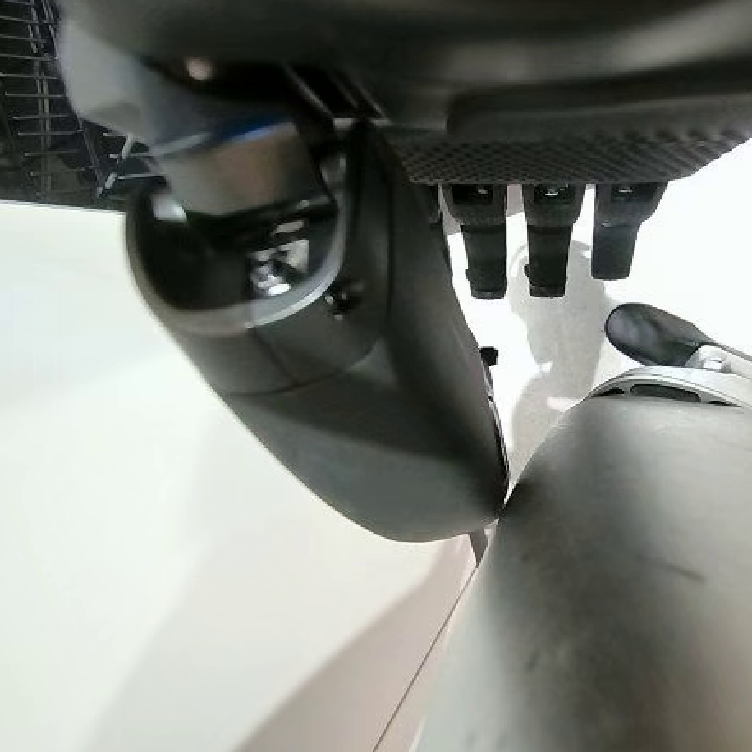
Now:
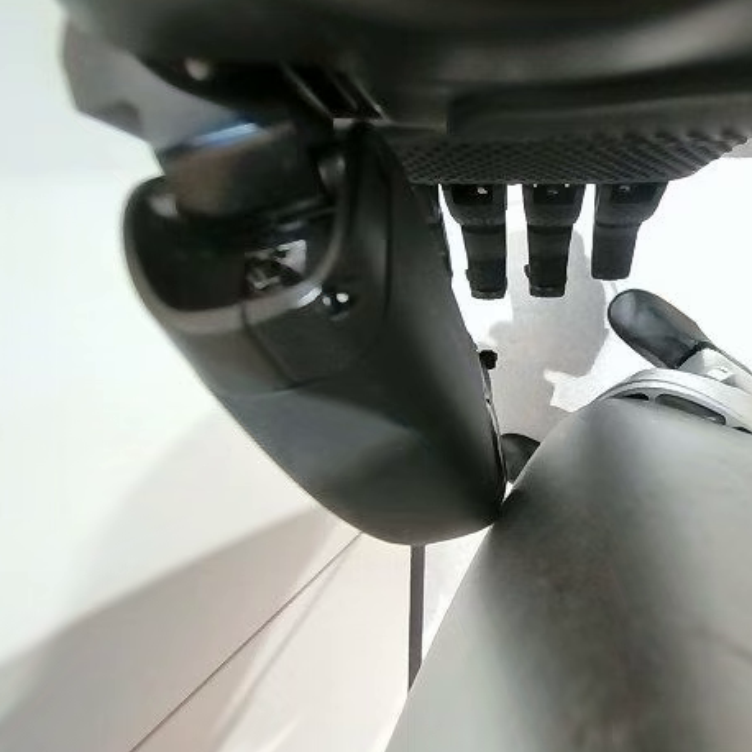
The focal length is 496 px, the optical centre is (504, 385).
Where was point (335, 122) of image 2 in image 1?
on the gripper
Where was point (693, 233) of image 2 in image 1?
[659, 242]
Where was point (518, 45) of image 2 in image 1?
on the gripper
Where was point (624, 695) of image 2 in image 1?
on the gripper
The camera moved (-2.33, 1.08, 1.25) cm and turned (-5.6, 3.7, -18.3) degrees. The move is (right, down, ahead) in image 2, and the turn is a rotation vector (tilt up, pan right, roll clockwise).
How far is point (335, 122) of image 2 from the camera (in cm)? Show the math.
In image 1: it moves with the camera, so can't triangulate
Estimated depth ≈ 5.6 cm
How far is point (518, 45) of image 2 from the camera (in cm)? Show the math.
In image 1: it moves with the camera, so can't triangulate
Estimated depth ≈ 5.1 cm
